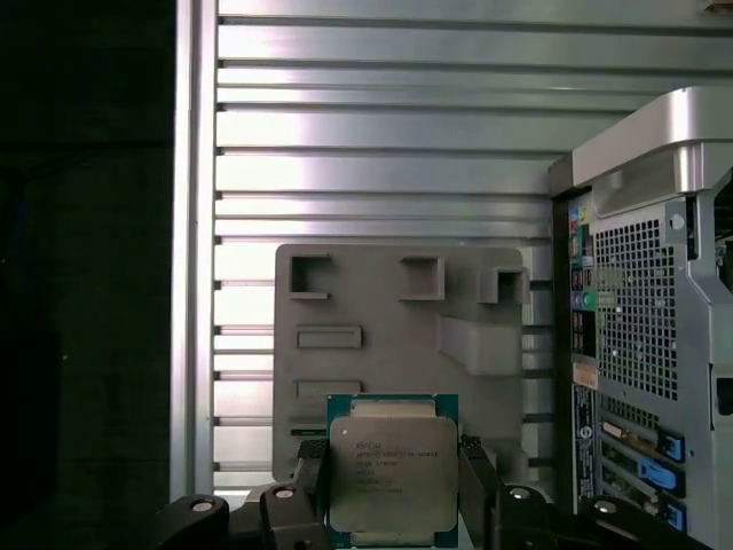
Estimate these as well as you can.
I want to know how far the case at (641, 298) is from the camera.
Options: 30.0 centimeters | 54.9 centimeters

30.0 centimeters

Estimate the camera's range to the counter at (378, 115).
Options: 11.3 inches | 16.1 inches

16.1 inches

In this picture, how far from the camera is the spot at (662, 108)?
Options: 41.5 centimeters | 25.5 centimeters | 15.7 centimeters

25.5 centimeters

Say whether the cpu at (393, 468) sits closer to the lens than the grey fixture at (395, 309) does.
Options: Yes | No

Yes

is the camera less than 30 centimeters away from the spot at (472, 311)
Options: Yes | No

No

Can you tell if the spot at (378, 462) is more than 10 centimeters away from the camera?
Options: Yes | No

Yes

